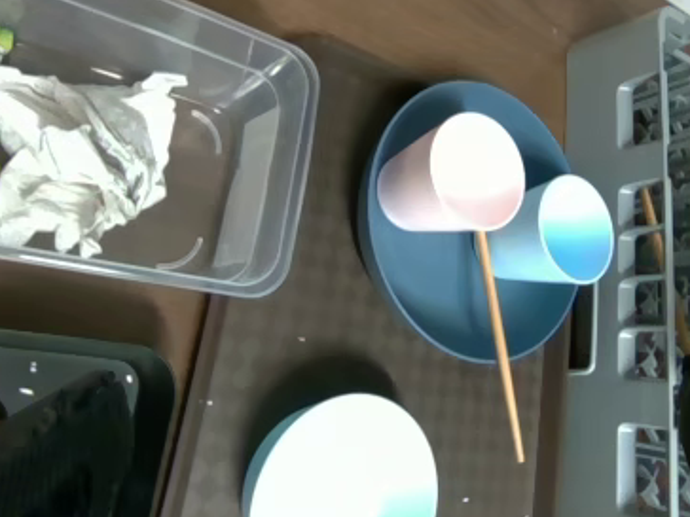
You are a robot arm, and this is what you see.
Query: To approach the light-blue cup from its side facing toward the gripper, should you come in from the left or right, in the camera's view?
Result: left
Query: Is the light-blue cup in the direction the gripper goes when it moves right in the camera image?
Result: yes
